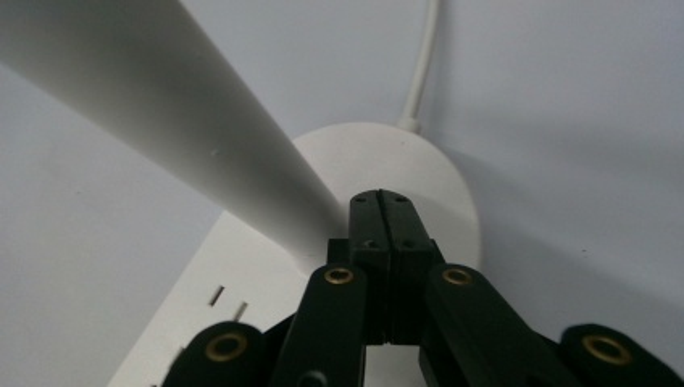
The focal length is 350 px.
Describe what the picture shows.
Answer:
A black gripper is in front of a thick white pole, a round white base with a cable, and a white piece with narrow slots, all on a pale surface.
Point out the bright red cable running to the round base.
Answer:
The cable is white, not red.
How far into the scene is the surface at (389, 215), counting from the camera?
Answer:
That's 0.087 meters.
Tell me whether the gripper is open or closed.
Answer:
The gripper is closed.
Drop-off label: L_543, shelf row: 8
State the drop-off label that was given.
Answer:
The drop-off label is L_543.
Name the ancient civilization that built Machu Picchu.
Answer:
Machu Picchu was built by the Inca.
